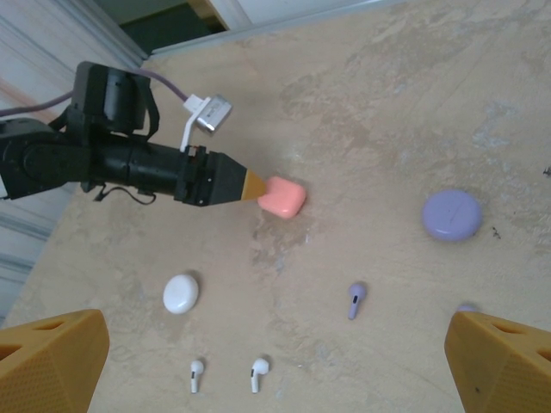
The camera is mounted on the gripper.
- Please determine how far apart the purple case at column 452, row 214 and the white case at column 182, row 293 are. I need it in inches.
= 12.5
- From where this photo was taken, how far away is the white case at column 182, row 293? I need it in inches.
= 16.5
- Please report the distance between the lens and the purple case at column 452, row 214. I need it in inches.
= 11.9
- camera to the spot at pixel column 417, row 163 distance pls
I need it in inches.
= 14.2
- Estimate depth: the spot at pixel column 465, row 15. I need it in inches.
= 16.2
